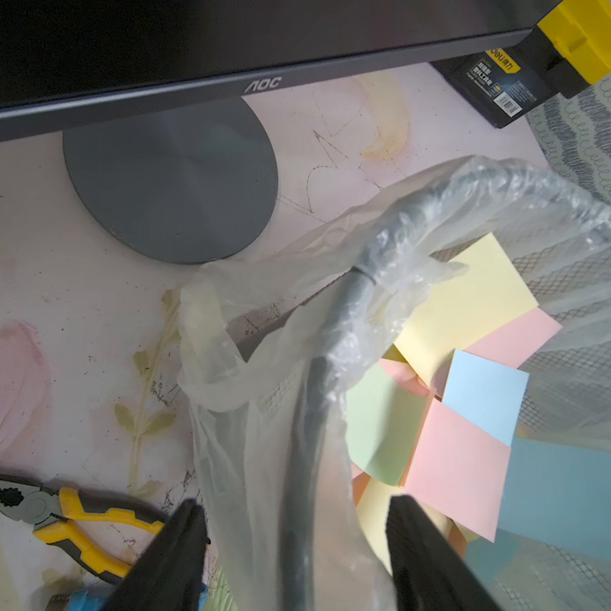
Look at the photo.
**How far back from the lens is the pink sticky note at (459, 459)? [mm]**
195 millimetres

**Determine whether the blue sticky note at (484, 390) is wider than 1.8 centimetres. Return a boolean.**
true

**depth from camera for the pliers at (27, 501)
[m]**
0.255 metres

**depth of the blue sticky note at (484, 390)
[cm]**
20.4 centimetres

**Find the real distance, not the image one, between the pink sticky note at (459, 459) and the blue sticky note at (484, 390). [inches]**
1.5 inches

